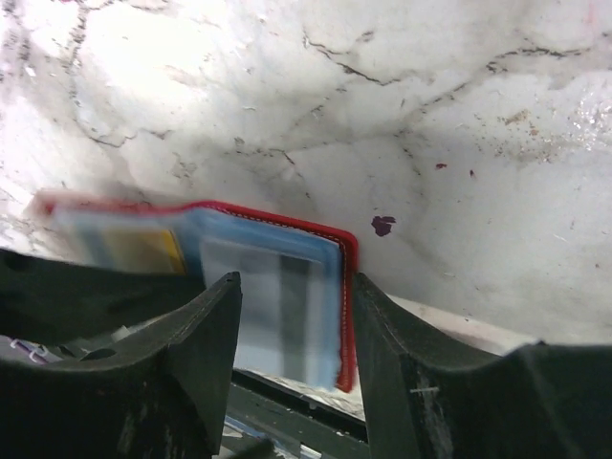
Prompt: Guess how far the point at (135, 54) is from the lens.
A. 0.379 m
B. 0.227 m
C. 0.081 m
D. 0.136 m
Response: D

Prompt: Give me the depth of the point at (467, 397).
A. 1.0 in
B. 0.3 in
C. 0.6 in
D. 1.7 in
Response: D

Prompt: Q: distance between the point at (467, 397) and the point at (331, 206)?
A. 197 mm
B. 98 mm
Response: B

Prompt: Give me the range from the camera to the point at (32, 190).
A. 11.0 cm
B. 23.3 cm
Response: B

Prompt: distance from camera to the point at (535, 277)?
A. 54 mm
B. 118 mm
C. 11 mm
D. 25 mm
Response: B

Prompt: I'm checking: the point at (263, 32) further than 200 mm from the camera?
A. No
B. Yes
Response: A

